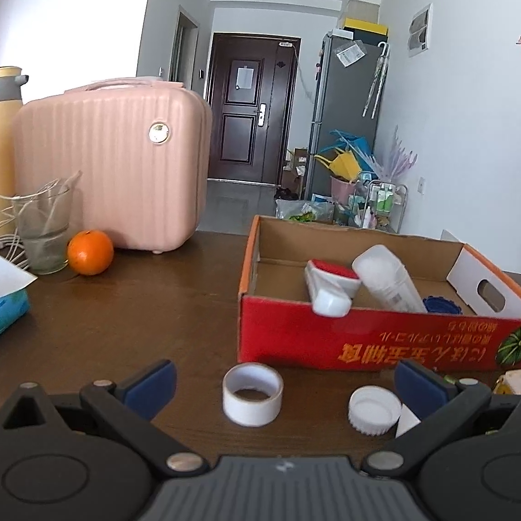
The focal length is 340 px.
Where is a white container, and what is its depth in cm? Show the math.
Location: (379, 269)
Edge pixels: (374, 297), (408, 273)
Apparent size = √((408 - 374)² + (297 - 273)²) = 42 px
True size ≈ 4.1 cm
Distance from the camera = focal length · true size / apparent size = 340 · 4.1 / 42 = 33.2 cm
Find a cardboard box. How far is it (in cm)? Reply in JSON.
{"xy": [279, 329], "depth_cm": 27.1}
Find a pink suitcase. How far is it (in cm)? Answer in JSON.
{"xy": [137, 136], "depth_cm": 38.1}
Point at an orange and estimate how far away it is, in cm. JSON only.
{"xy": [91, 248], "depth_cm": 37.5}
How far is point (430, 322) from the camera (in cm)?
27.3
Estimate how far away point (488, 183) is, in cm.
113.0
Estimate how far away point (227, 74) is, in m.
3.936
